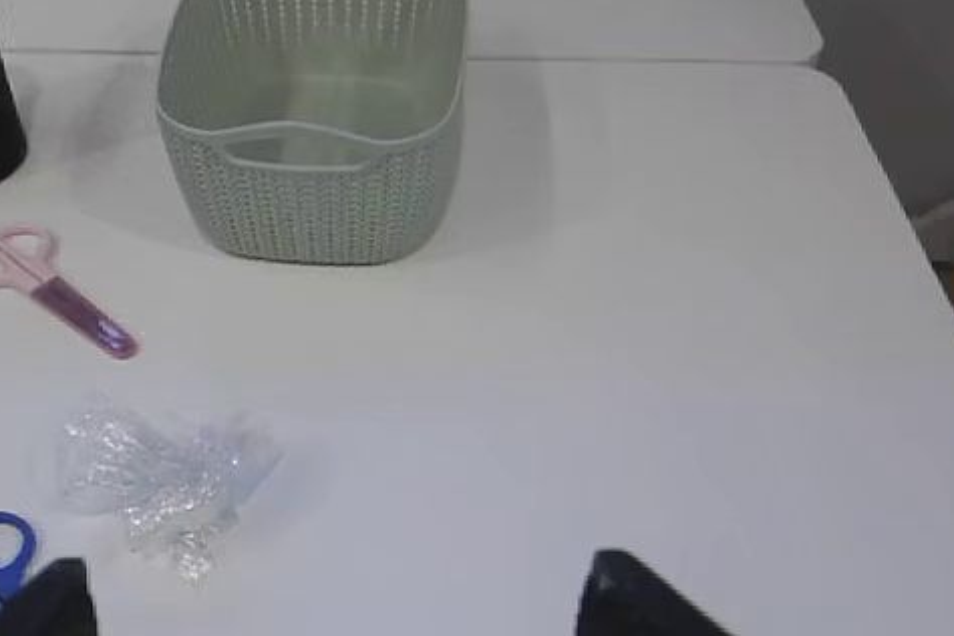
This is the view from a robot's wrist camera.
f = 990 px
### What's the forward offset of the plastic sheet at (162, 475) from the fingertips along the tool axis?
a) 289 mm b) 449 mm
a)

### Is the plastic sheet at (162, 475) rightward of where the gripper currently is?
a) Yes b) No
b)

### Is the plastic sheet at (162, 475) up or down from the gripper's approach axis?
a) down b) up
a)

